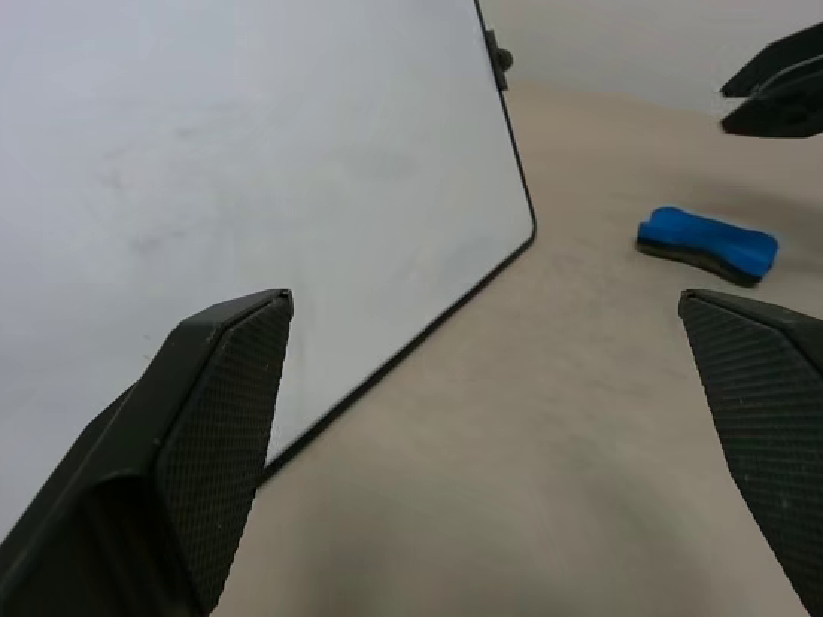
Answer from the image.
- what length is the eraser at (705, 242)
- about 7.1 cm
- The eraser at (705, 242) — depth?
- about 31.7 cm
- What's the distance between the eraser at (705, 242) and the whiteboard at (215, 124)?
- about 25.8 cm
